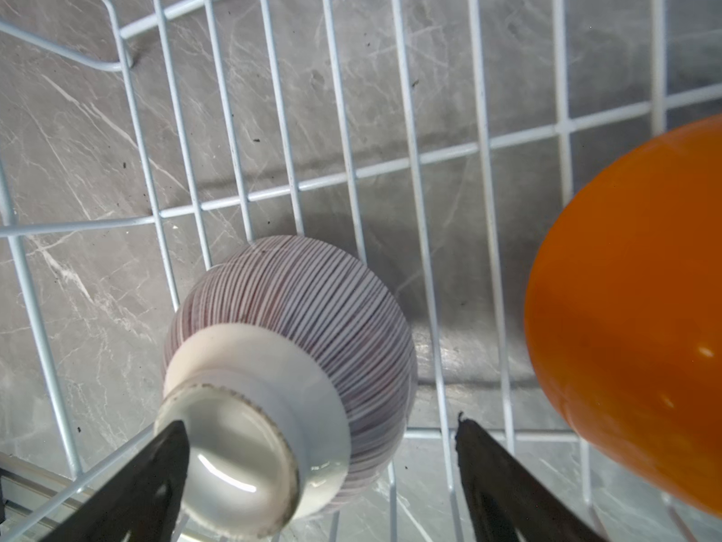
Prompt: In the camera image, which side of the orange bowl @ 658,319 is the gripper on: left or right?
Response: left

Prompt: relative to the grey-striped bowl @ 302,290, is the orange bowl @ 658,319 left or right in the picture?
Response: right

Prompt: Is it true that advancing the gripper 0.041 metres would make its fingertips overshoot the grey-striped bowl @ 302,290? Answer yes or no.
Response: Yes.

